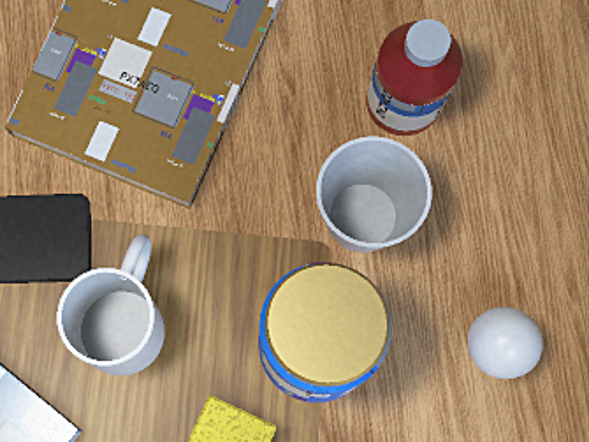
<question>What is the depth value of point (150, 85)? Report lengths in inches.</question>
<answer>The photo places point (150, 85) at a depth of 35.7 in.</answer>
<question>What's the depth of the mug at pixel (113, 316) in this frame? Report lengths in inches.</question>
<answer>The mug at pixel (113, 316) lies at roughly 35.0 in from the camera.</answer>
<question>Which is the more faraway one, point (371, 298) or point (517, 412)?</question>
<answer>For point (371, 298) versus point (517, 412), the deeper object is point (517, 412).</answer>
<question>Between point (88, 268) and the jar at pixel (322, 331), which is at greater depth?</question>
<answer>Between point (88, 268) and the jar at pixel (322, 331), the one lying at greater depth is point (88, 268).</answer>
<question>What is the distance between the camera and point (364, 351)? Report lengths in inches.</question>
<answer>The distance between the camera and point (364, 351) comes out to 29.2 in.</answer>
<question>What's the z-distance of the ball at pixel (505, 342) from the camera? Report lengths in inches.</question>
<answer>The ball at pixel (505, 342) has a depth from the camera of 33.4 in.</answer>
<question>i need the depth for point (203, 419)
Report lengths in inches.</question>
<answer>The estimated depth of point (203, 419) from the camera is 33.1 in.</answer>
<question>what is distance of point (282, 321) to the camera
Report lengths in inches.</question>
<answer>From the lens, point (282, 321) is about 29.3 in away.</answer>
